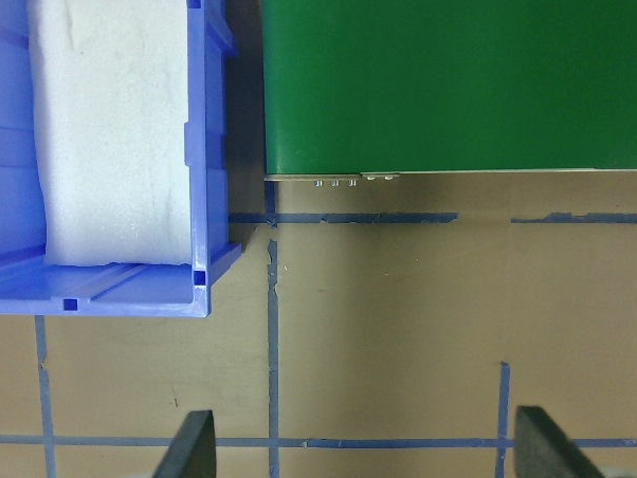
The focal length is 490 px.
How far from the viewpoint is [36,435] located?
52.0cm

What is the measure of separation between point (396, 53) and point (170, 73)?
0.656 ft

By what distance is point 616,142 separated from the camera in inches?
15.92

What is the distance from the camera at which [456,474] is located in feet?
1.704

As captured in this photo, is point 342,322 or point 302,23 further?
point 342,322

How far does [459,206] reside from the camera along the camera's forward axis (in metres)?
0.483

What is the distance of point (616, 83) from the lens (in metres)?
0.399

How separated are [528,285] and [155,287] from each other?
35.7 centimetres

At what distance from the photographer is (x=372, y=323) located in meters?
0.499

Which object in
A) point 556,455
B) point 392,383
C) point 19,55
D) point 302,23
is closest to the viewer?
point 556,455

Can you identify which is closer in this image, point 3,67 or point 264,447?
point 3,67

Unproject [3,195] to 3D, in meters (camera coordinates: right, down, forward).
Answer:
(-0.266, -0.037, 0.416)

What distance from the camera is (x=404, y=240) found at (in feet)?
1.602

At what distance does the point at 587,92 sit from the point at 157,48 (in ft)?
1.211

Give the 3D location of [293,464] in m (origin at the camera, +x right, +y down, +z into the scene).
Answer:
(-0.026, 0.240, 0.520)

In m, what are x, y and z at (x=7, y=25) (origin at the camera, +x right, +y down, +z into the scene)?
(-0.263, -0.181, 0.417)

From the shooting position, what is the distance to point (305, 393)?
0.510m

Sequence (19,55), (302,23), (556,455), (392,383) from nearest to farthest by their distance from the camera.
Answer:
1. (556,455)
2. (302,23)
3. (19,55)
4. (392,383)

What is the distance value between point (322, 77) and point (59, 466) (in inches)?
19.10

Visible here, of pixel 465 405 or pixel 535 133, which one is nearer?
pixel 535 133

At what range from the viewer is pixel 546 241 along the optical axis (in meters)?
0.487

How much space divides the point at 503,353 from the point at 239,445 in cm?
29.2

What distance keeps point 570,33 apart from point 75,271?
469mm
